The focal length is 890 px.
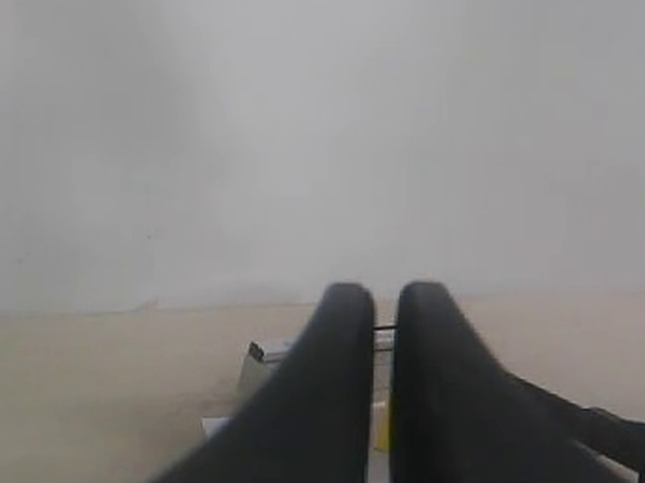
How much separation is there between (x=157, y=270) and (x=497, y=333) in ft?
1.17

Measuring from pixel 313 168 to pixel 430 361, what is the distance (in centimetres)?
72.4

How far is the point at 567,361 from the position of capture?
901 mm

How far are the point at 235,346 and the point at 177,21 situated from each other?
27.1 cm

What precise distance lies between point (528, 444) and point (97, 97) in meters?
0.65

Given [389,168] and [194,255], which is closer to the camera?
[194,255]

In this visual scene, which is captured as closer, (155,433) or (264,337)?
(155,433)

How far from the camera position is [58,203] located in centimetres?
70.7

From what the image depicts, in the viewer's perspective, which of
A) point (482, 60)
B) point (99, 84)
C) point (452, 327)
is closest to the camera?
point (452, 327)

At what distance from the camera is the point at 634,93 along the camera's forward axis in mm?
998

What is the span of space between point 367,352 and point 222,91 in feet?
2.15

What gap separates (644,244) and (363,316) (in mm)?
1100

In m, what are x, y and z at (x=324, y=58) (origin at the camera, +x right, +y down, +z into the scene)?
(0.001, -0.159, 0.767)

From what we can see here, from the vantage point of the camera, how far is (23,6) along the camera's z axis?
2.058 feet

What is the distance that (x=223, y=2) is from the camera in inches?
27.52

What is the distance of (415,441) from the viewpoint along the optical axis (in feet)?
0.30

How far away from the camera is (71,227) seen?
2.368ft

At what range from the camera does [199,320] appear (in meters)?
0.80

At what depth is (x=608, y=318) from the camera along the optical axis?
1048mm

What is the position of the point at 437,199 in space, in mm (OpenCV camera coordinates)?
(118, -42, 912)

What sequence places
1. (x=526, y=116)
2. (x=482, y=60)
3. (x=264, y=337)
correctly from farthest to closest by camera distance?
(x=526, y=116)
(x=482, y=60)
(x=264, y=337)

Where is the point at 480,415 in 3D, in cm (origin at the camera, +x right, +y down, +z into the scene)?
(1.4, 1.6, 8.3)

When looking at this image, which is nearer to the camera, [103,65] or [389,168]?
[103,65]
